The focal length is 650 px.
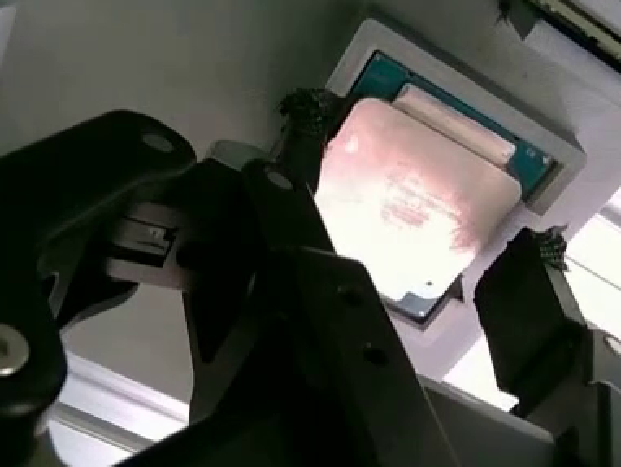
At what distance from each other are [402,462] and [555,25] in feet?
0.283

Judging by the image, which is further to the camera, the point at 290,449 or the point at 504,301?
the point at 504,301

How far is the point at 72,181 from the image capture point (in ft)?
0.301

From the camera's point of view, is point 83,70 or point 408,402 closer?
point 408,402

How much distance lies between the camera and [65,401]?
0.735 ft

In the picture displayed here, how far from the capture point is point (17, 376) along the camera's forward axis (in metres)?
0.064

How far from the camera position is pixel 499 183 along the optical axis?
14.0cm

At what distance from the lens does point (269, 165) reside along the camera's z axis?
0.119 meters

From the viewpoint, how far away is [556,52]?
117 mm

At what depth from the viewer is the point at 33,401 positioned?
0.063 m

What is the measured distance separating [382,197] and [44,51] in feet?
0.277

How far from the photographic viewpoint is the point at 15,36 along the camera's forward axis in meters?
0.152

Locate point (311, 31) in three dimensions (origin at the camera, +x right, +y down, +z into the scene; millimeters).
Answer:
(0, -44, 143)

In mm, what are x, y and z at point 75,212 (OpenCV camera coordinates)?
(-30, -3, 87)

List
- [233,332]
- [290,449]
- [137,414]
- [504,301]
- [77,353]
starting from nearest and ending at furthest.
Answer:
[290,449], [233,332], [504,301], [77,353], [137,414]

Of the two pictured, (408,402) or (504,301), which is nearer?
(408,402)

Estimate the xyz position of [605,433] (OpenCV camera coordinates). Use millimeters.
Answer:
(40, 27, 83)

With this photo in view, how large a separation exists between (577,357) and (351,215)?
5.9cm

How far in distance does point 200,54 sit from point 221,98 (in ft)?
0.036

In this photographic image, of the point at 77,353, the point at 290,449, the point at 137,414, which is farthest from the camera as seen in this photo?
the point at 137,414

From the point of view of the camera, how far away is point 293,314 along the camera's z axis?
8.7 cm

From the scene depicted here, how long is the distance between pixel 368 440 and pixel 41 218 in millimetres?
49

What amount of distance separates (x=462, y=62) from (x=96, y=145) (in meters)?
0.081
